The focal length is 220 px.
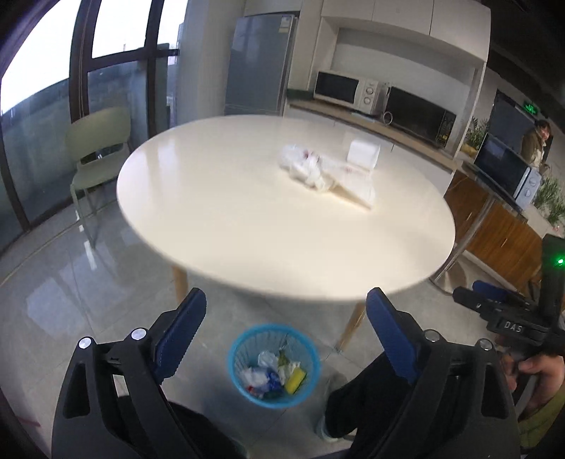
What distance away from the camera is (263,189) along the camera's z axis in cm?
31.9

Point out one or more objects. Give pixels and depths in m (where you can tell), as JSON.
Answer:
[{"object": "blue bin", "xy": [274, 365]}, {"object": "table", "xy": [247, 226], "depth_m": 0.248}]

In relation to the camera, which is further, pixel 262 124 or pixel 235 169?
pixel 262 124

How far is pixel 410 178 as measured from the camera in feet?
1.614

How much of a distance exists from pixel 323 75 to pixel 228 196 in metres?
1.423

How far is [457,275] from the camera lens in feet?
4.065

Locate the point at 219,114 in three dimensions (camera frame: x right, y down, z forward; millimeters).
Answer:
(-570, -1034, 1616)

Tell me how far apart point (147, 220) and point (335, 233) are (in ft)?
0.771

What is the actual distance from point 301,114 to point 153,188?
4.269 ft

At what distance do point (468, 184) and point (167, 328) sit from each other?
1872 millimetres

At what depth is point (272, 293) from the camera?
0.616ft

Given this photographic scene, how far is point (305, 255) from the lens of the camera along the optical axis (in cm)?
22.8

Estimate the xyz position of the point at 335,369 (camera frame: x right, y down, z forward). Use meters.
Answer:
(0.209, 0.562, 0.759)

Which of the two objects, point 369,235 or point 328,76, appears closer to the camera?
point 369,235

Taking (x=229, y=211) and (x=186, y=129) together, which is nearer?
(x=229, y=211)

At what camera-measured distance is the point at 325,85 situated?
1.229m

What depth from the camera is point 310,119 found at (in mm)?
1290

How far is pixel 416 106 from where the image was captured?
0.942 metres
